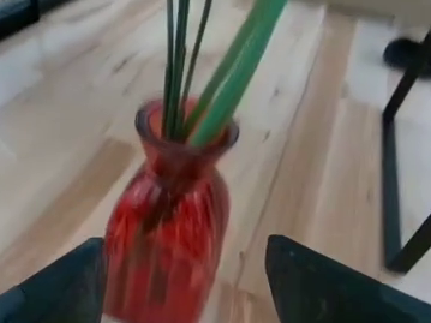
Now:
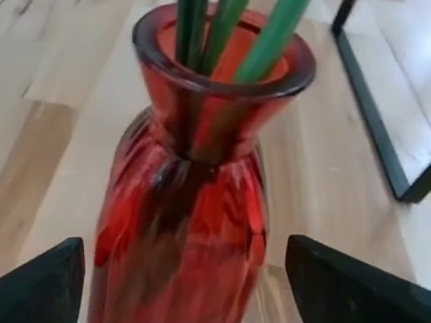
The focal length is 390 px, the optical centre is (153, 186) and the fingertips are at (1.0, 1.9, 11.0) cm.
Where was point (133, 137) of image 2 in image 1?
[138, 170]
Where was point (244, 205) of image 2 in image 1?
[199, 223]
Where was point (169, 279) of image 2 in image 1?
[150, 271]
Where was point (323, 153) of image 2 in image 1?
[332, 220]
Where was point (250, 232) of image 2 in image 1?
[203, 243]
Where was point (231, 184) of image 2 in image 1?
[191, 207]
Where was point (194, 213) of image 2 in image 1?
[164, 223]
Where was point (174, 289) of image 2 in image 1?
[153, 280]
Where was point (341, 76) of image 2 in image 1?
[377, 158]
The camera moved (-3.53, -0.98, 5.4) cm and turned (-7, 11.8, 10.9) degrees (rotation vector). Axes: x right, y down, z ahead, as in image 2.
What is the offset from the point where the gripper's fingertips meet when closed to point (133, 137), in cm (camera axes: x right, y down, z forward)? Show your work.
Same point in image 1: (138, 170)
Lens distortion: small
Without the rotation = (138, 170) rotated by (7, -11.8, -10.9) degrees = (48, 132)
Parallax in x = 48 - 133 = -85 px
Pixels from centre = 48 - 153 = -105 px
Depth = (focal length * move right - pixels from centre * move ahead) / parallax = (390 * (-3.53) - (-105) * 5.4) / (-85) = (-1376.7 - (-567)) / (-85) = -809.7 / (-85) = 9.5 cm
Right of the camera = (x - centre x) * depth / focal length = (133 - 153) * 9.5 / 390 = -0.5 cm
Down from the camera = (y - centre y) * depth / focal length = (137 - 186) * 9.5 / 390 = -1.2 cm
From the fingertips = (right, down, depth) - fingertips = (-0.5, -1.2, 9.5) - (1.0, 1.9, 11.0) = (-1.5, -3.1, -1.5) cm
Between the fingers? no
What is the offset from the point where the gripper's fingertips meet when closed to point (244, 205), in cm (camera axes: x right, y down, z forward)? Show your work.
Same point in image 1: (199, 223)
Lens distortion: small
Without the rotation = (199, 223) rotated by (7, -11.8, -10.9) degrees = (120, 174)
Parallax in x = 120 - 244 = -124 px
Pixels from centre = 120 - 153 = -33 px
Depth = (focal length * move right - pixels from centre * move ahead) / parallax = (390 * (-3.53) - (-33) * 5.4) / (-124) = (-1376.7 - (-178.2)) / (-124) = -1198.5 / (-124) = 9.7 cm
Right of the camera = (x - centre x) * depth / focal length = (244 - 153) * 9.7 / 390 = 2.3 cm
Down from the camera = (y - centre y) * depth / focal length = (205 - 186) * 9.7 / 390 = 0.5 cm
From the fingertips = (right, down, depth) - fingertips = (2.3, 0.5, 9.7) - (1.0, 1.9, 11.0) = (1.3, -1.4, -1.3) cm
Between the fingers? maybe
